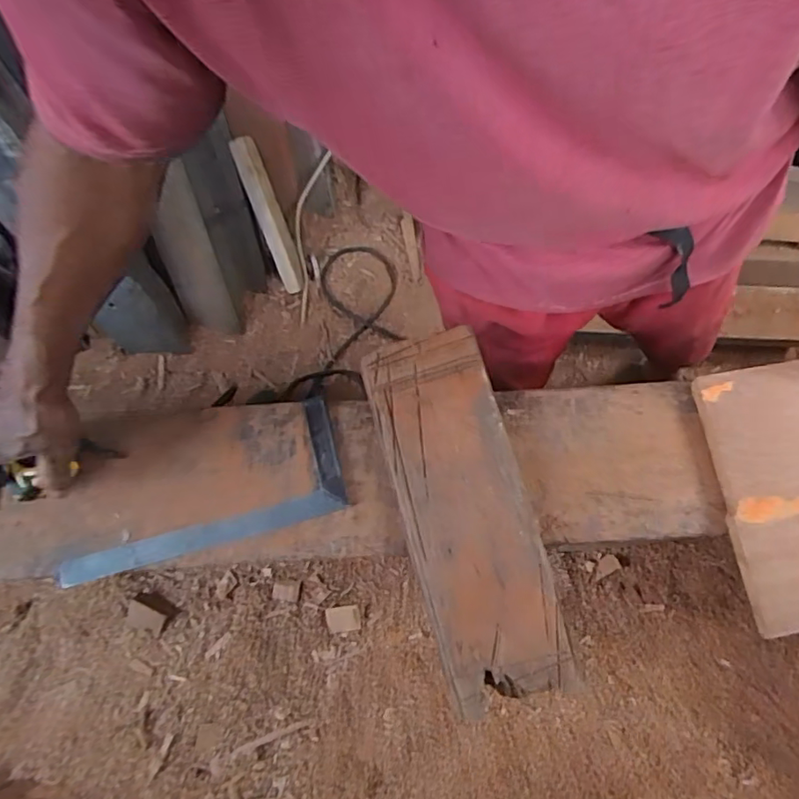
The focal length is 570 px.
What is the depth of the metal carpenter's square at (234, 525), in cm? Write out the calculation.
Edges: (57, 586), (327, 407)
Real size ≈ 34.9 cm
Apparent size = √((327 - 57)² + (586 - 407)²) = 324 px
Distance = focal length · real size / apparent size = 570 · 34.9 / 324 = 61.4 cm
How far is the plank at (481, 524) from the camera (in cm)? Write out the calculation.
Edges: (412, 341), (521, 698)
Real size ≈ 38.7 cm
Apparent size = √((521 - 412)² + (698 - 341)²) = 373 px
Distance = focal length · real size / apparent size = 570 · 38.7 / 373 = 59.1 cm
